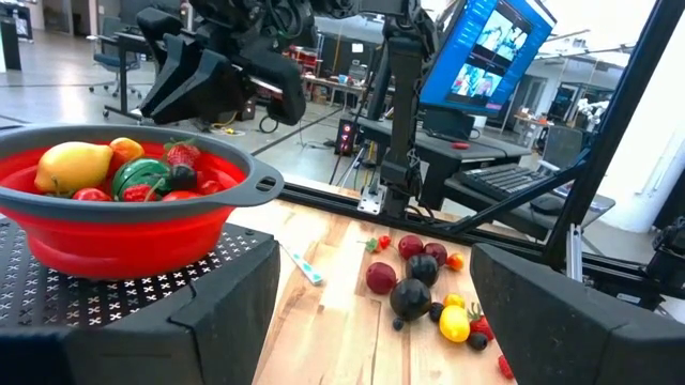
The camera depth at the spot at x=240, y=277 is 8 centimeters.
The estimated distance from the spot at x=240, y=277 to the spot at x=57, y=163 is 28 centimeters.
The z-distance from the camera to the spot at x=553, y=305 is 7 centimeters.
Measured point to point, the spot at x=553, y=305 and the spot at x=414, y=67 are 61 centimeters apart.
The nearer to the camera, of the spot at x=414, y=67 and the spot at x=533, y=90, is the spot at x=414, y=67.
